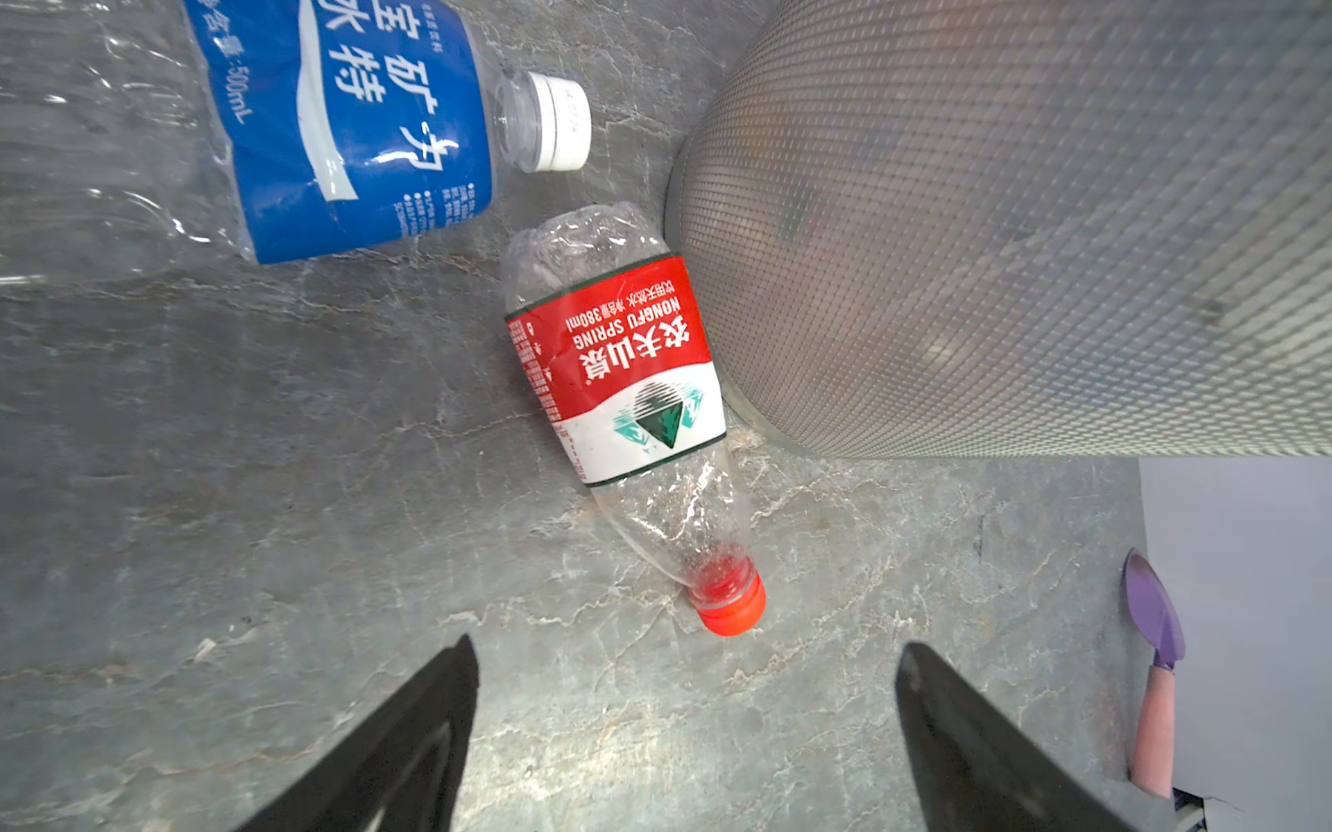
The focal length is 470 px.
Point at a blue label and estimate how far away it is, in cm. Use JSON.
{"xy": [344, 82], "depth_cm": 12.9}
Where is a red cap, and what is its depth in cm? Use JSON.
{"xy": [728, 619], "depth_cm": 20.0}
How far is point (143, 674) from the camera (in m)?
0.132
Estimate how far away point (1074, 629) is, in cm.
41.3
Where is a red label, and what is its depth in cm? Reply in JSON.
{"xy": [603, 336], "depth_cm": 16.4}
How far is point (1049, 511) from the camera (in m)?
0.416
